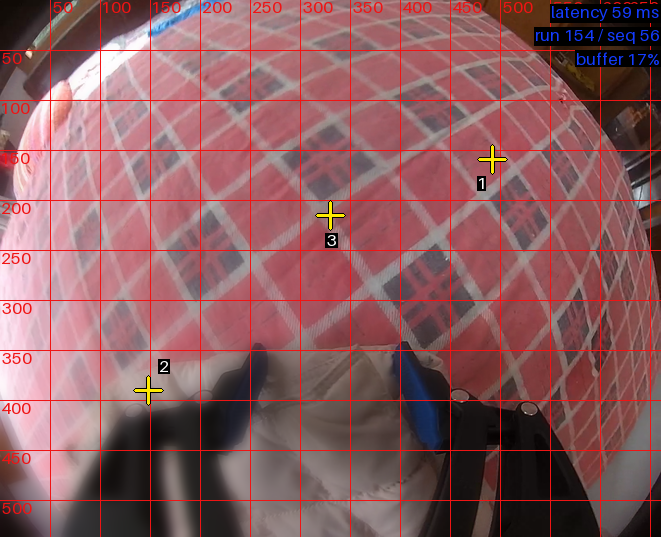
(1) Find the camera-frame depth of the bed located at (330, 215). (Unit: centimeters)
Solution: It's roughly 13.6 centimeters from the lens.
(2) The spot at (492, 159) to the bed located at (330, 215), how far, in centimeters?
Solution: Just about 12.3 centimeters.
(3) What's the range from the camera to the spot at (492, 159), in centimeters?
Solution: It's roughly 13.4 centimeters from the lens.
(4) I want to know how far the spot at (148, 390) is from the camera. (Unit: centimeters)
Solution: The depth is 11.7 centimeters.
